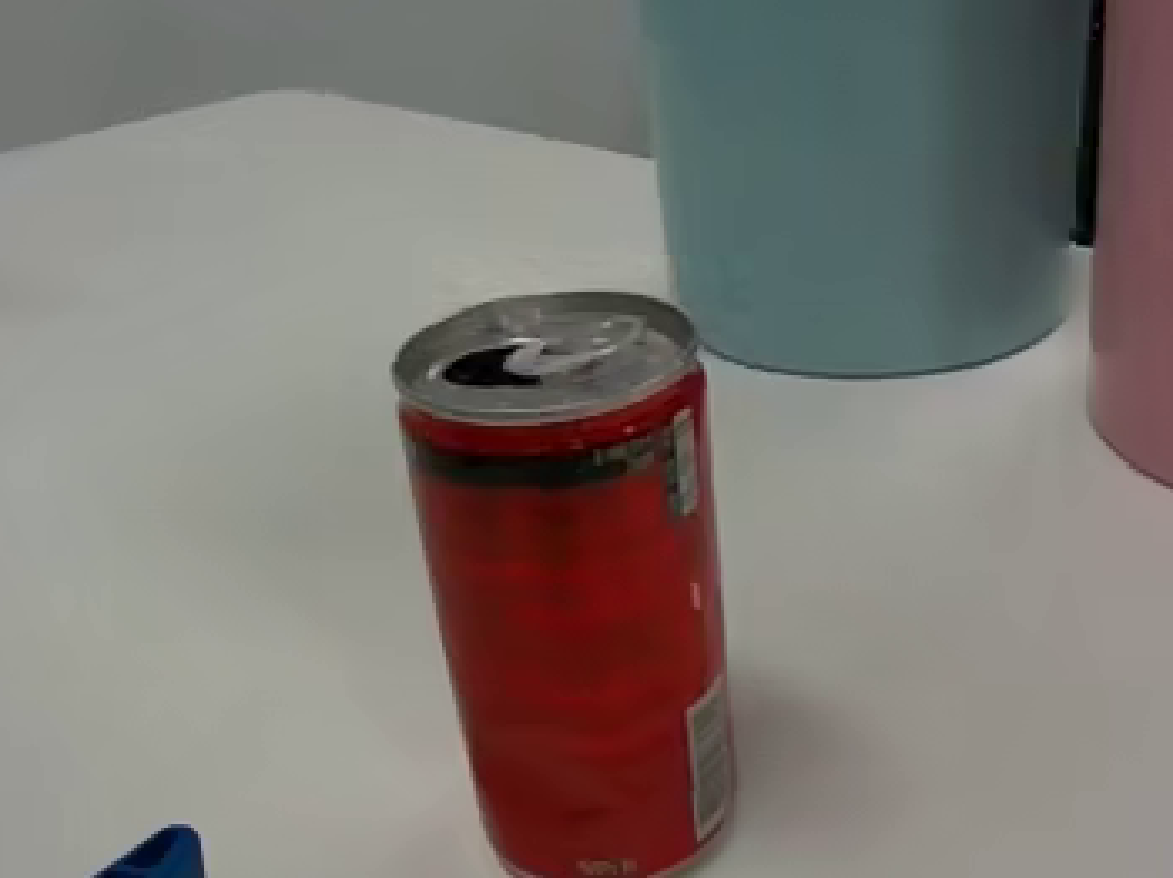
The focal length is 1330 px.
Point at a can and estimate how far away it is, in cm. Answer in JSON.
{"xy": [564, 494], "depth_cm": 20.6}
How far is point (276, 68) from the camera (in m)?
1.517
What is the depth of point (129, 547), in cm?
38.3
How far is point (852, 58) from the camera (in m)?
0.396
